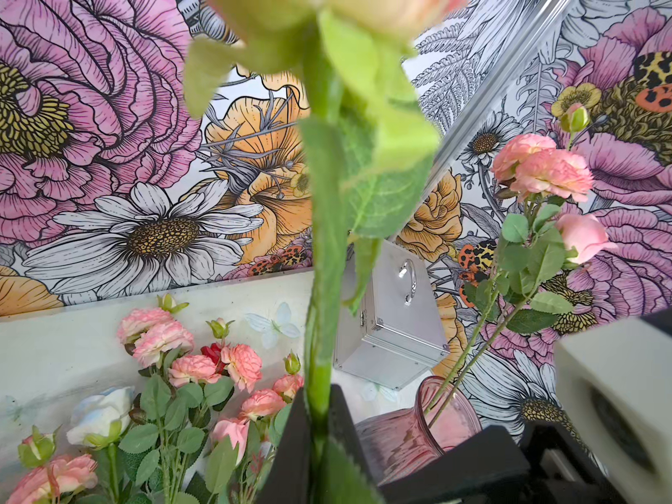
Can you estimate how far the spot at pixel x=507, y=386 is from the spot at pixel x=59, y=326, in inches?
33.0 in
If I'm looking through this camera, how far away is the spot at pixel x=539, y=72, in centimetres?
54.6 cm
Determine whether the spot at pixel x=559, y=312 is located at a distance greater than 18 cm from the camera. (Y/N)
Y
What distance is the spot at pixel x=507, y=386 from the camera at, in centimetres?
64.1 cm
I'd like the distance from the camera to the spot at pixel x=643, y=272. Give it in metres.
0.476 m
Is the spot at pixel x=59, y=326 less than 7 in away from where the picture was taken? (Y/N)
N
